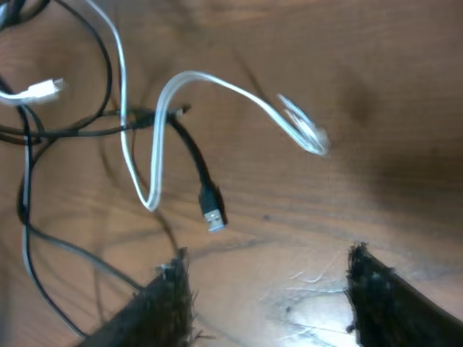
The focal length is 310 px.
If the gripper moves 0.09 m in the direction it points, is it still short of the connector at (211, 201), or not? yes
Does the connector at (211, 201) appear on the left or right relative to the tool tip? left
